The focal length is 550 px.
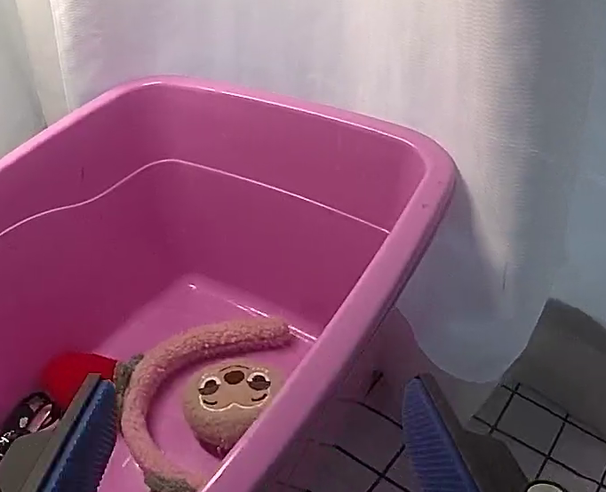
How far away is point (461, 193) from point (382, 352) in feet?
0.492

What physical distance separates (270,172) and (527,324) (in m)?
0.192

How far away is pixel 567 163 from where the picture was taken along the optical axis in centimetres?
21.8

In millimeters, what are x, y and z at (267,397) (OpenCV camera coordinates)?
(-23, 98, 346)

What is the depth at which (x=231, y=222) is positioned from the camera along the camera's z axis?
1.360 ft

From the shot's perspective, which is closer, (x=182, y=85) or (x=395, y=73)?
(x=395, y=73)

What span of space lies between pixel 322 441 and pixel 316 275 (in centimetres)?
12.2

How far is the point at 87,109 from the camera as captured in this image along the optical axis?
35.1cm

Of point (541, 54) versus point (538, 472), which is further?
point (538, 472)

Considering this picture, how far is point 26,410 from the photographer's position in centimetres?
36.0

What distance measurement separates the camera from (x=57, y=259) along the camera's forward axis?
36.1 cm

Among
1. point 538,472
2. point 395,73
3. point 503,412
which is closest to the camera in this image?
point 395,73

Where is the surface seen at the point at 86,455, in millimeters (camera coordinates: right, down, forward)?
(-40, 39, 91)

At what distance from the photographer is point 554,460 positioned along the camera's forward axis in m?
0.341

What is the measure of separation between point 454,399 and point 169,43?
0.313m

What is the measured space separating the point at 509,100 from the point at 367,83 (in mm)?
144

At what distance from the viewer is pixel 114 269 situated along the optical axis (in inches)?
16.13

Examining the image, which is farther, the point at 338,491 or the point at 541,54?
the point at 338,491

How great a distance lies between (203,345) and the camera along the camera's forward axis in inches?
15.94

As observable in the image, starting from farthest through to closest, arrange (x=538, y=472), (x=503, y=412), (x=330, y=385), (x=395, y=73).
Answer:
(x=503, y=412)
(x=538, y=472)
(x=395, y=73)
(x=330, y=385)

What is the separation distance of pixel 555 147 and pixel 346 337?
11.9 cm

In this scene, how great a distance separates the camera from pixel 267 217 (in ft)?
1.289

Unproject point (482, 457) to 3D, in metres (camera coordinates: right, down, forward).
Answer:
(0.032, 0.036, 0.086)
